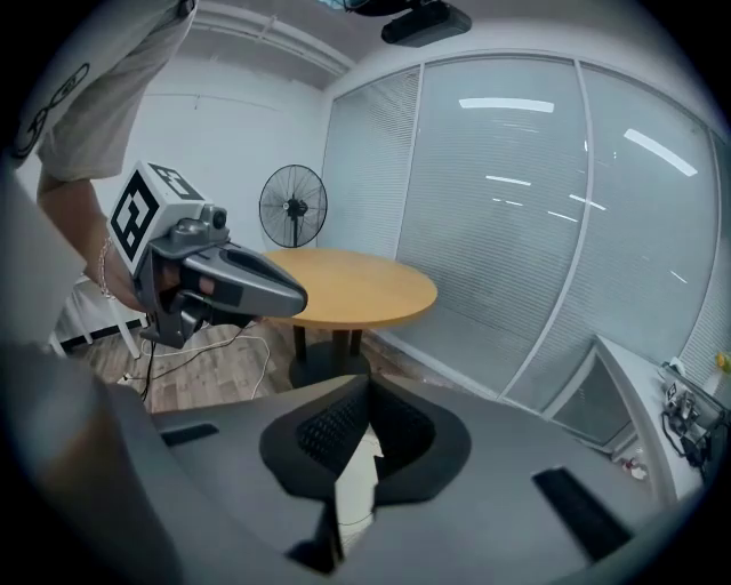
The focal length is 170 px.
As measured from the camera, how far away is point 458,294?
3.372 feet

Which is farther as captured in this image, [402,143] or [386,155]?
[386,155]

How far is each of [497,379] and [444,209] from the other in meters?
1.168

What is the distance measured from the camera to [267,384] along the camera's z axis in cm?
89.7

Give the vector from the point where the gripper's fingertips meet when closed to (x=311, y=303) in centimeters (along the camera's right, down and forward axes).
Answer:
(-15.4, -1.9, 37.3)

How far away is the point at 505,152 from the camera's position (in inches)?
24.97

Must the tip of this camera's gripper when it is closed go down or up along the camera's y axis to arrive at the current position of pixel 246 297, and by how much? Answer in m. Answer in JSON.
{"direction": "up", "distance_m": 0.048}

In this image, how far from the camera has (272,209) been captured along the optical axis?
1.392 metres

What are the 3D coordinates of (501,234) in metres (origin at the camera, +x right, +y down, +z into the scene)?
(0.732, -0.308, 0.783)

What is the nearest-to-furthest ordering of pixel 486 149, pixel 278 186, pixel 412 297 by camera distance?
pixel 412 297 → pixel 486 149 → pixel 278 186

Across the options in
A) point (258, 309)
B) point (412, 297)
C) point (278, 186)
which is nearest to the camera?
point (258, 309)

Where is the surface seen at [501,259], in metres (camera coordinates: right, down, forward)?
(0.744, -0.174, 0.813)

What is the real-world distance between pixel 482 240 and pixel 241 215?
1948 millimetres

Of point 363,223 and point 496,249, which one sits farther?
point 363,223

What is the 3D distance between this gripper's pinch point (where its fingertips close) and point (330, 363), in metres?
1.149

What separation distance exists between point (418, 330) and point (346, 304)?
93.9 centimetres

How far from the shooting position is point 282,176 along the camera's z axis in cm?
128.7

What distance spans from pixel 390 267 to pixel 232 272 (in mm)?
927

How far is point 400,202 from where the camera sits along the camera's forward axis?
114.2cm

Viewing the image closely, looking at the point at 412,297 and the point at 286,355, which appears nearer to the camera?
the point at 412,297

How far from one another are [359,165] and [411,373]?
1721 millimetres

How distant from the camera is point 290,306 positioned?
0.146 meters

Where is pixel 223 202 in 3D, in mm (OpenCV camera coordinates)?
(-1292, -793, 1184)

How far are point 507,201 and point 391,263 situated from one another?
0.777 metres

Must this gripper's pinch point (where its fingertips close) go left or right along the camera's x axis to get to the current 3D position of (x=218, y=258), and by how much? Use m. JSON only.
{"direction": "left", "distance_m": 0.120}

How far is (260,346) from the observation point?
1.153 m

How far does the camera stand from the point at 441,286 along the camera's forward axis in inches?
43.01
